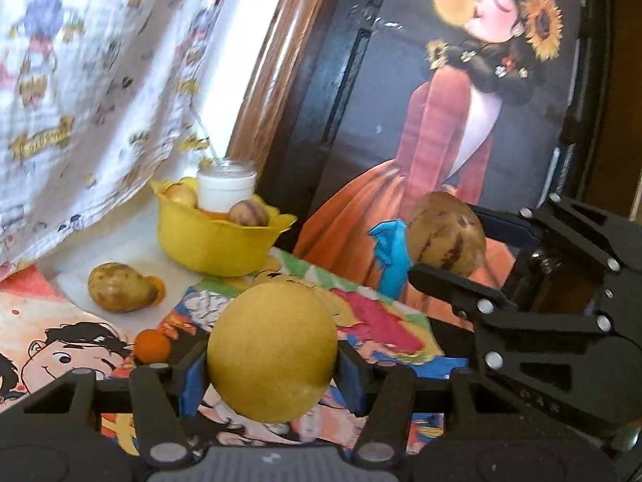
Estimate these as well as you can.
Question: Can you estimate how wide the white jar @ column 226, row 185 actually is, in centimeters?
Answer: 7.8 centimeters, roughly.

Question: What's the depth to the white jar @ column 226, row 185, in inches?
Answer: Its depth is about 17.9 inches.

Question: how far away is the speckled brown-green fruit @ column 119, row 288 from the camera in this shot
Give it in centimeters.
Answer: The speckled brown-green fruit @ column 119, row 288 sits about 32.5 centimeters away.

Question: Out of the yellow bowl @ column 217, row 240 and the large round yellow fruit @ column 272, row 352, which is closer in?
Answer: It looks like the large round yellow fruit is nearer.

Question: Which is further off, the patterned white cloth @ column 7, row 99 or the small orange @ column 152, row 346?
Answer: The small orange lies farther out.

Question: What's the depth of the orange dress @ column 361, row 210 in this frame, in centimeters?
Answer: Around 84.0 centimeters.

